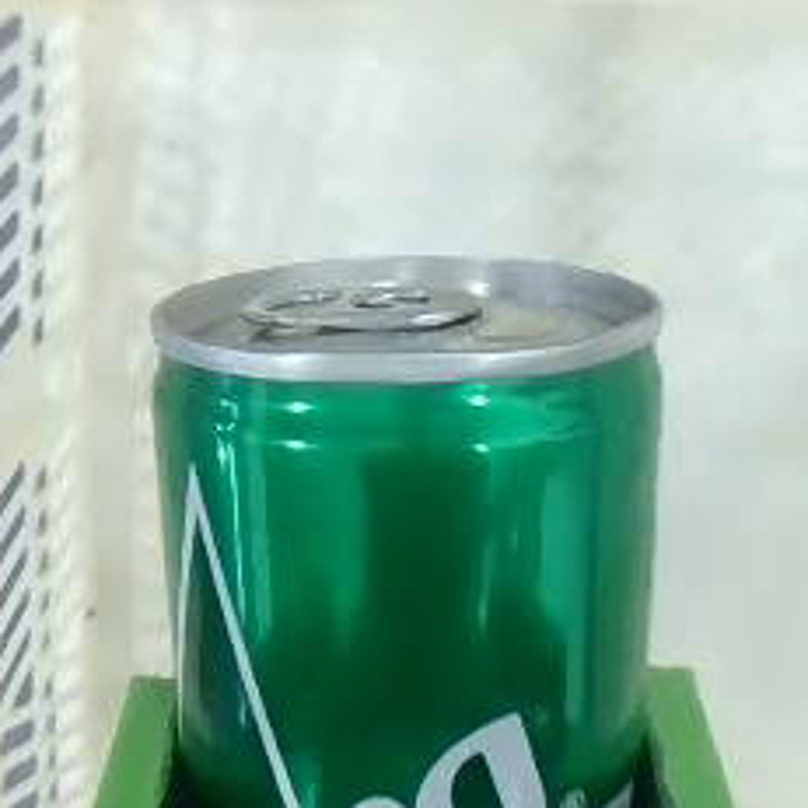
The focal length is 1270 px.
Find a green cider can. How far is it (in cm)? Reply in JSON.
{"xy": [404, 442], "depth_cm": 10.6}
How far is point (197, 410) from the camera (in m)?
0.113
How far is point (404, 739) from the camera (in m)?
0.111
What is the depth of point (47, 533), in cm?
31.8
